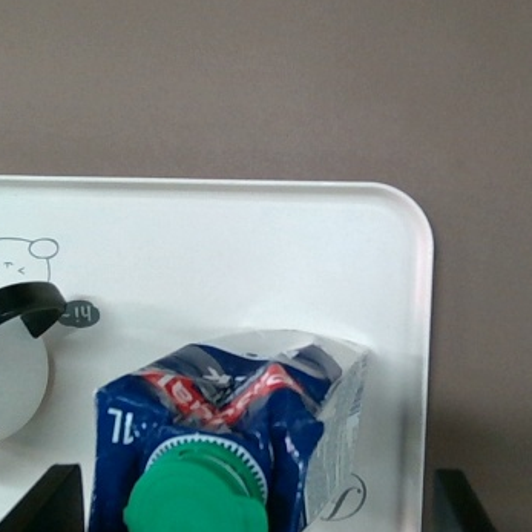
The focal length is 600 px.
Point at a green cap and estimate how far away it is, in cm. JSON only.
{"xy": [197, 523], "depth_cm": 13.2}
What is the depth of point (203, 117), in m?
0.343
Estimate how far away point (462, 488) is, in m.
0.135
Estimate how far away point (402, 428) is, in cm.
31.6
